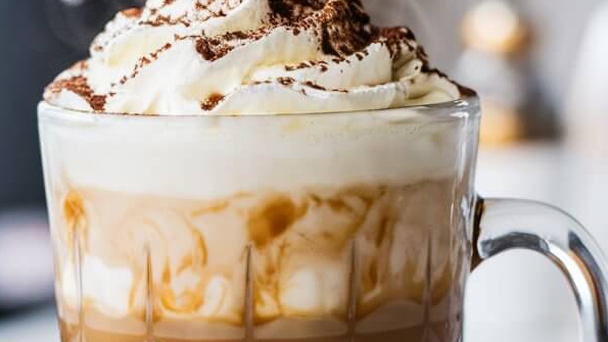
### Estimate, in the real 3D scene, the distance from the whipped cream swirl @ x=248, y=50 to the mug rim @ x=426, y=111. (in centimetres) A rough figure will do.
4 centimetres

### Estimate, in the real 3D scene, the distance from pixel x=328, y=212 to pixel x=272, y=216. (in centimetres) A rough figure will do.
1 centimetre

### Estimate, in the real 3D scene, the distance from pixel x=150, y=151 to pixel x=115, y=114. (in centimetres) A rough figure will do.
1 centimetre

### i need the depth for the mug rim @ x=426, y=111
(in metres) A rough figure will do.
0.45 metres

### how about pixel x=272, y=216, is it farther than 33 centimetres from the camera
yes

